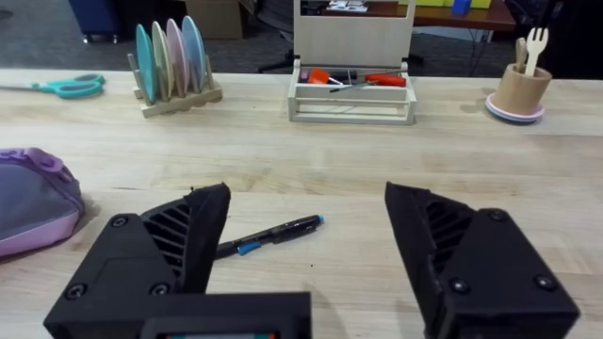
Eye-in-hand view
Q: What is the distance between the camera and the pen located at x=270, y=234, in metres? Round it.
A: 0.35 m or so.
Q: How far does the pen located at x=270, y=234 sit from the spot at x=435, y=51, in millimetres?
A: I'd say 2936 mm.
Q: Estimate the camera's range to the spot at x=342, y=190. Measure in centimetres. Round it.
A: Maybe 41 cm.
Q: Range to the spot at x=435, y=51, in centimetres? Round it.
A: Close to 287 cm.
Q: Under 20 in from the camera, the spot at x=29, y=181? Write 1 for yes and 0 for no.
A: 1
